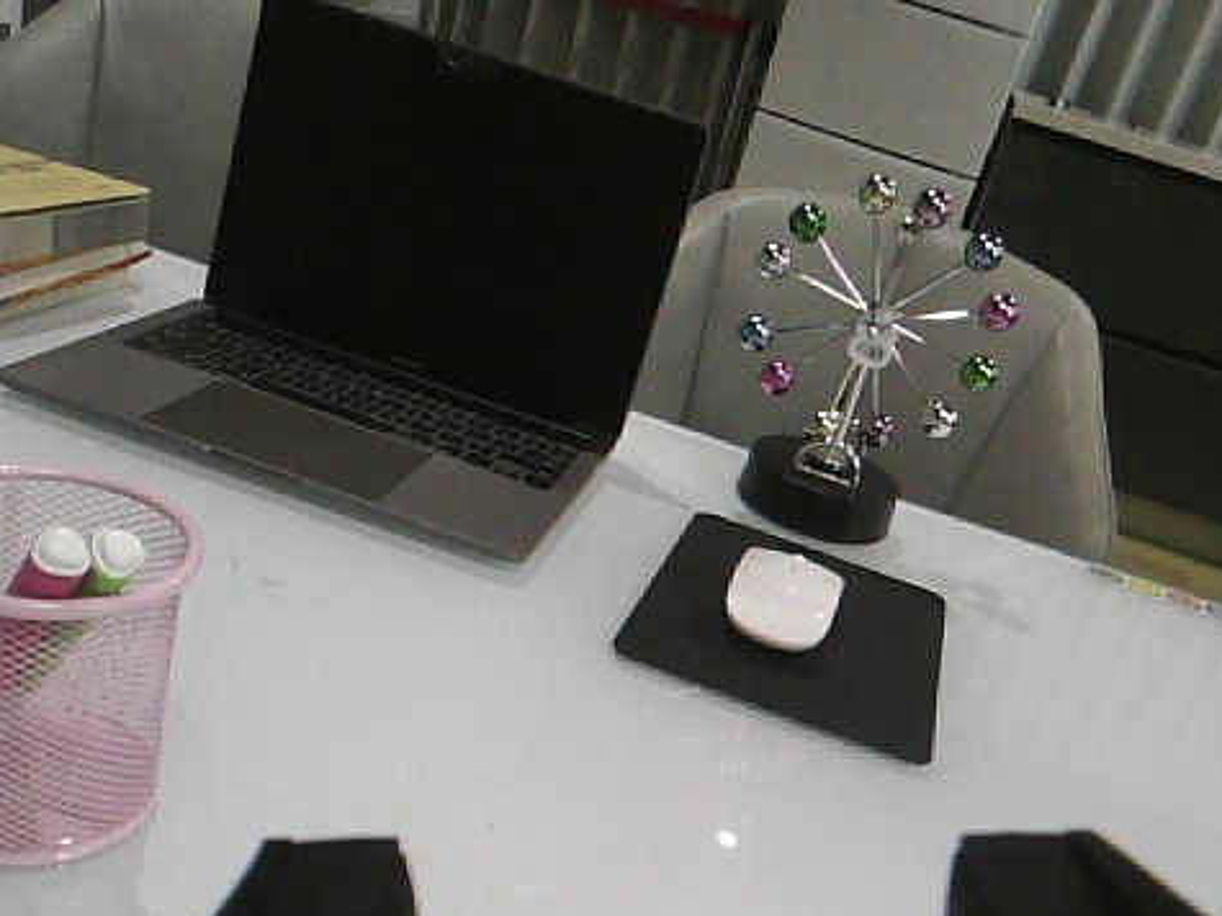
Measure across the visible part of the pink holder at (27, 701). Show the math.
Real size ≈ 12.7 cm
Edge pixels: (37, 469), (37, 863)
Apparent size = 863 - 469 = 394 px
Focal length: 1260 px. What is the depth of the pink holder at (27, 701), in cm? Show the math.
Distance from the camera = focal length · real size / apparent size = 1260 · 12.7 / 394 = 40.6 cm
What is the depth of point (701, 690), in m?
0.60
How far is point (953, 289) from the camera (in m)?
1.06
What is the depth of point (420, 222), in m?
0.82
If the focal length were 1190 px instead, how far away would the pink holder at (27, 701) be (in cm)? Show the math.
Distance from the camera = focal length · real size / apparent size = 1190 · 12.7 / 394 = 38.4 cm
